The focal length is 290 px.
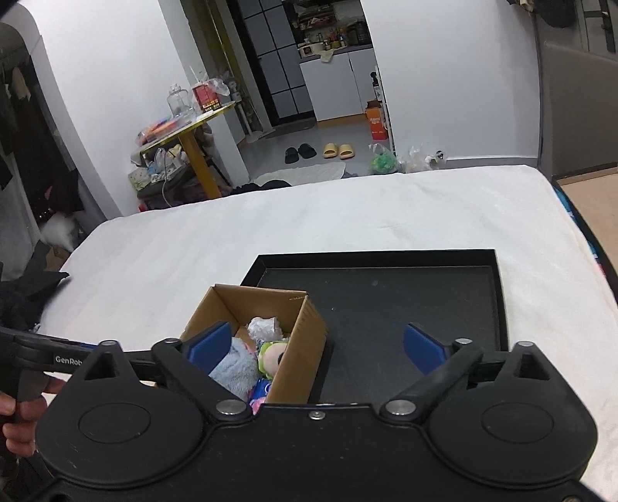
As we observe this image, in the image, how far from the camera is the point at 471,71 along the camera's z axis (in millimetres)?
1124

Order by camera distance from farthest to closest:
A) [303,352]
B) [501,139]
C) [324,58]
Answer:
[324,58] → [501,139] → [303,352]

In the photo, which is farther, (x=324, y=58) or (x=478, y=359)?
(x=324, y=58)

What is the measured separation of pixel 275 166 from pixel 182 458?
7.829ft

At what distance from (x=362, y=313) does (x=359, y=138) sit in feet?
6.99

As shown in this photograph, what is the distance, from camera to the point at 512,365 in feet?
0.22

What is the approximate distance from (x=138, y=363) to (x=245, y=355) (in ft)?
0.91

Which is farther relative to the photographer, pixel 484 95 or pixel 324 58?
pixel 324 58

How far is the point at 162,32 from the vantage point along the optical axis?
126.3cm

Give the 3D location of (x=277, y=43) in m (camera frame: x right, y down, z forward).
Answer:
(-0.432, -2.405, 2.634)

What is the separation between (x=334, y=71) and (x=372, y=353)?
271.1 centimetres

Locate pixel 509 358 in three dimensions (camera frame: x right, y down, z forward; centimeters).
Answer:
(6.1, 3.2, 7.1)

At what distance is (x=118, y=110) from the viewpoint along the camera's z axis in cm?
137.4

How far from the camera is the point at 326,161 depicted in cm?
205.5

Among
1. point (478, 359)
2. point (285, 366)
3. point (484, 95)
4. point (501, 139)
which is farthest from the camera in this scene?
point (501, 139)

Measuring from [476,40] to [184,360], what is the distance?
1688mm

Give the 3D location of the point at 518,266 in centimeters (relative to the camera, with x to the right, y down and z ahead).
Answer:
(33.2, 1.9, 38.7)

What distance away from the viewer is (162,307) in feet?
1.88

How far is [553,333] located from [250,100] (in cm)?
359.6

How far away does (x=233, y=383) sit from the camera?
316 millimetres

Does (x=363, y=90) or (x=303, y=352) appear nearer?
(x=303, y=352)

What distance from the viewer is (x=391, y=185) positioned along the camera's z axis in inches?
27.25

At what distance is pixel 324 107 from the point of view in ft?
8.63
